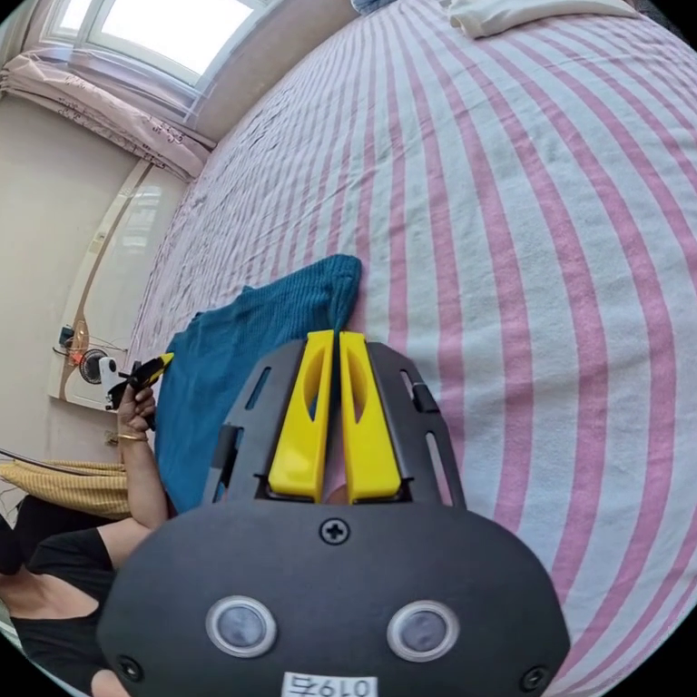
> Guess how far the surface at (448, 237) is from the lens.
0.168 m
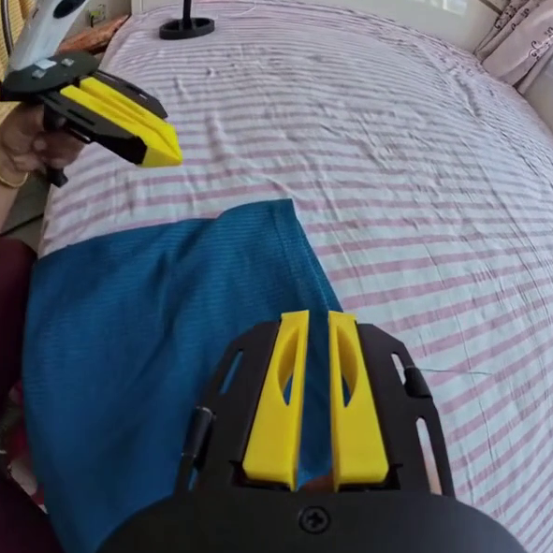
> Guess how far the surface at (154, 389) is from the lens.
0.228 m
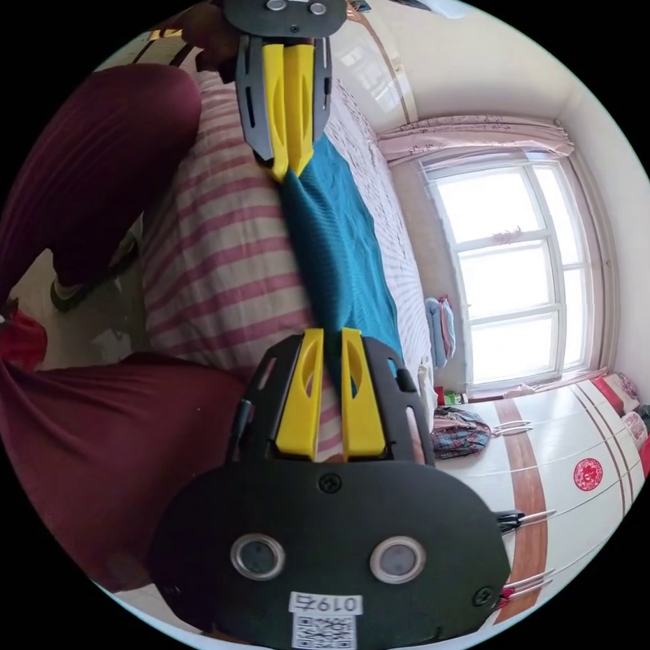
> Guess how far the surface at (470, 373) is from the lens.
2.086 m
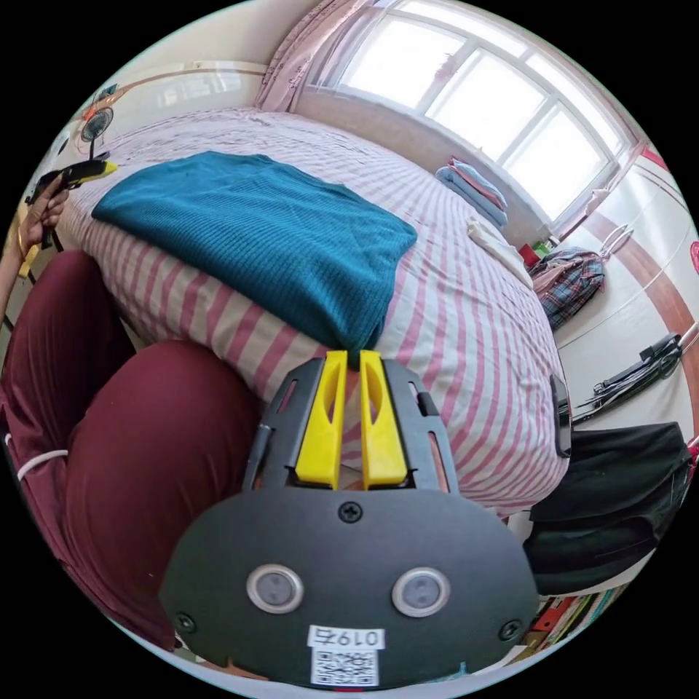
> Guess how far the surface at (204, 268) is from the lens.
0.164 m
